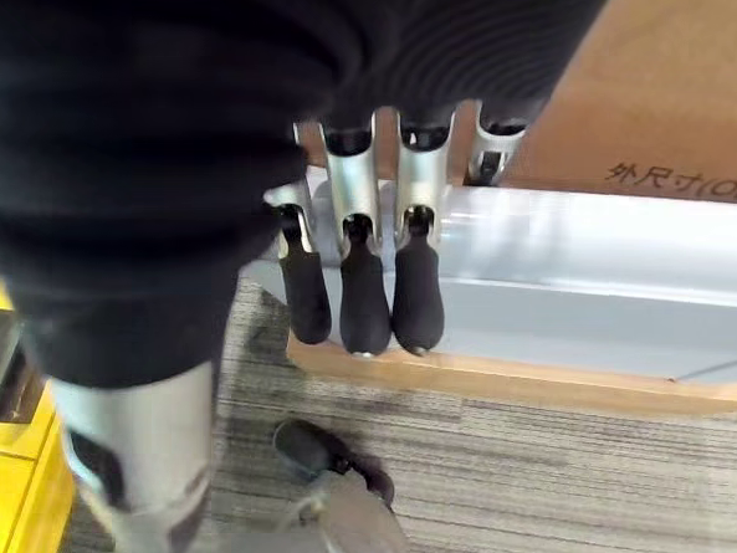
Of the point at [160, 472] and the point at [484, 326], the one with the larger depth is the point at [484, 326].
Of the point at [0, 493] and the point at [283, 190], the one with the larger depth is the point at [0, 493].
The point at [188, 257] and the point at [484, 326] are 0.234m apart.
The straight-line distance between the point at [67, 295] and the point at [151, 471] is 0.036m.
Measured from the camera, the point at [188, 257] is 0.055m away.
The z-distance from the camera to the point at [67, 295] is 0.049m.
Between the point at [160, 472] and the point at [0, 493], the distance is 0.510m.
